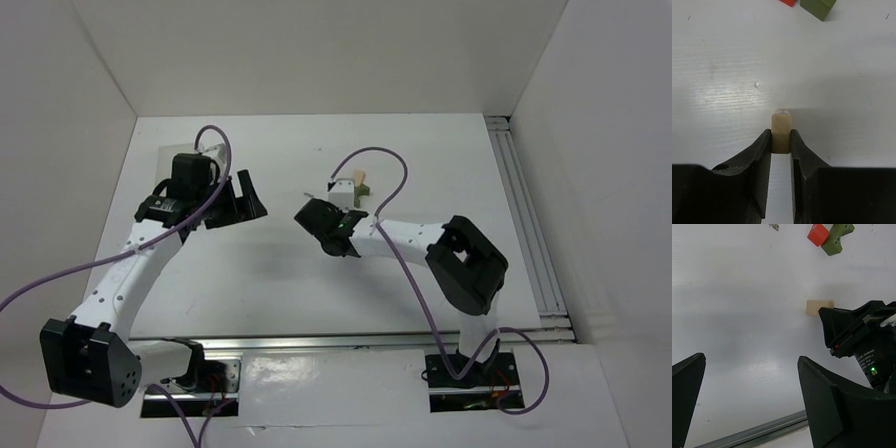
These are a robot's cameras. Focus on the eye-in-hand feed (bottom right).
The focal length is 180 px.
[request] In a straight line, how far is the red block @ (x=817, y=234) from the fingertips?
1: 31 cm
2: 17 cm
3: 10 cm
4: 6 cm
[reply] 1
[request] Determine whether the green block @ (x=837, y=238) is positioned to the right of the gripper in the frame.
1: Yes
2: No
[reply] 1
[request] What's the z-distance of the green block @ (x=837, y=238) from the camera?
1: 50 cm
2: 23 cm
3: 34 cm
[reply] 3
